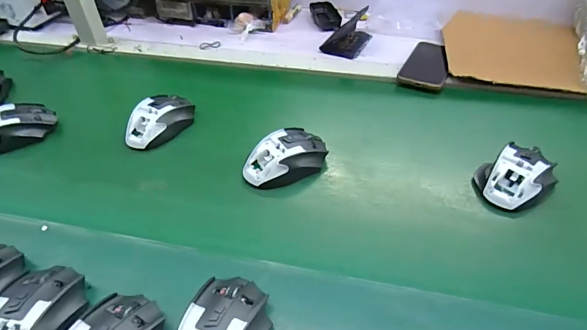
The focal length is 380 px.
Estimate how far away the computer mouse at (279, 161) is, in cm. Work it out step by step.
Edge pixels: (242, 177), (324, 142)
Actual span across the line of sight ≈ 11.7 cm
Span in the image = √((324 − 242)² + (177 − 142)²) = 89 px
Distance = focal length × actual span ÷ span in the image = 380 × 11.7 ÷ 89 = 50.0 cm
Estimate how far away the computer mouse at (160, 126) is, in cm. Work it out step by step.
Edge pixels: (126, 145), (187, 99)
Actual span across the line of sight ≈ 11.3 cm
Span in the image = √((187 − 126)² + (145 − 99)²) = 76 px
Distance = focal length × actual span ÷ span in the image = 380 × 11.3 ÷ 76 = 56.5 cm
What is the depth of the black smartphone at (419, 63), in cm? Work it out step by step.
Edge pixels: (397, 75), (447, 75)
Actual span across the line of sight ≈ 9.2 cm
Span in the image = 447 − 397 = 50 px
Distance = focal length × actual span ÷ span in the image = 380 × 9.2 ÷ 50 = 69.9 cm
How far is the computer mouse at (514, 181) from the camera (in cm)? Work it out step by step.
Edge pixels: (485, 201), (542, 154)
Actual span across the line of sight ≈ 9.2 cm
Span in the image = √((542 − 485)² + (201 − 154)²) = 74 px
Distance = focal length × actual span ÷ span in the image = 380 × 9.2 ÷ 74 = 47.2 cm
